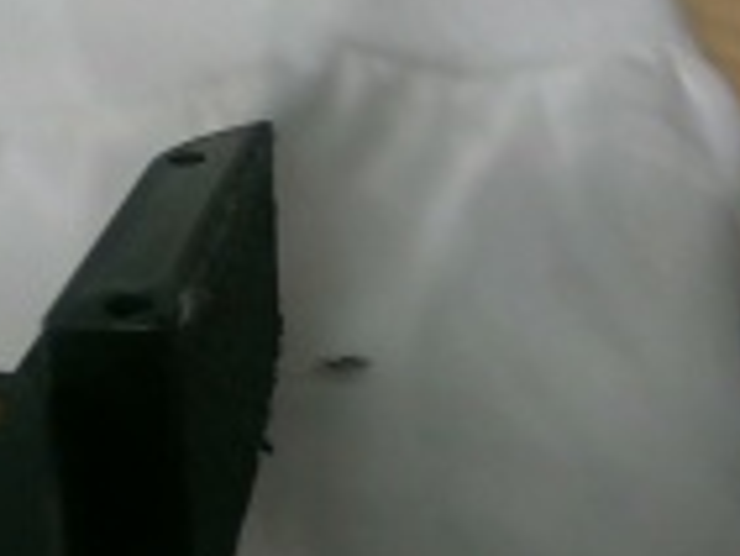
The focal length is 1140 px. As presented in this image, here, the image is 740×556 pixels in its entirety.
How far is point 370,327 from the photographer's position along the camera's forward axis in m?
0.10

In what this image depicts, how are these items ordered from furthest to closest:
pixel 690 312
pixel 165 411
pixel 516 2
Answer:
pixel 516 2
pixel 690 312
pixel 165 411

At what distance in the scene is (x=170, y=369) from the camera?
71mm

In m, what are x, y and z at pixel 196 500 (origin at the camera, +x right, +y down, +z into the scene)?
(-0.011, 0.014, 0.075)

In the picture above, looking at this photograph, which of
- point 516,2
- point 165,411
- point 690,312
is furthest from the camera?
point 516,2

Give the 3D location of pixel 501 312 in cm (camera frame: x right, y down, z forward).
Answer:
(1.2, 0.3, 10.3)

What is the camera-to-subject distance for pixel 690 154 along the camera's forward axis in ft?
0.36

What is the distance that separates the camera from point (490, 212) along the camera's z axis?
109 millimetres

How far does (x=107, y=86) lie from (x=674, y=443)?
71 millimetres

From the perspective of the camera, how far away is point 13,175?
118 mm

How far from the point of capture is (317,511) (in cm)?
9.7

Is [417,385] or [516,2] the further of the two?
[516,2]

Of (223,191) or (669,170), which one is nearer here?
(223,191)

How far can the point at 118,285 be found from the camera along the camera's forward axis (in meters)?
0.07

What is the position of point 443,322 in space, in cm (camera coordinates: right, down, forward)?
(0.7, 0.4, 10.3)

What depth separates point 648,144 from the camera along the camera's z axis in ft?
0.37

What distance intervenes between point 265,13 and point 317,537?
0.198ft

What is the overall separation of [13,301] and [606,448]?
2.18 inches

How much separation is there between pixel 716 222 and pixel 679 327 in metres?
0.01

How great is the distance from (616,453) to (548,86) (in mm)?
42

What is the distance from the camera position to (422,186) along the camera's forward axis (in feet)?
0.37

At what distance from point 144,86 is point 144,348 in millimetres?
60
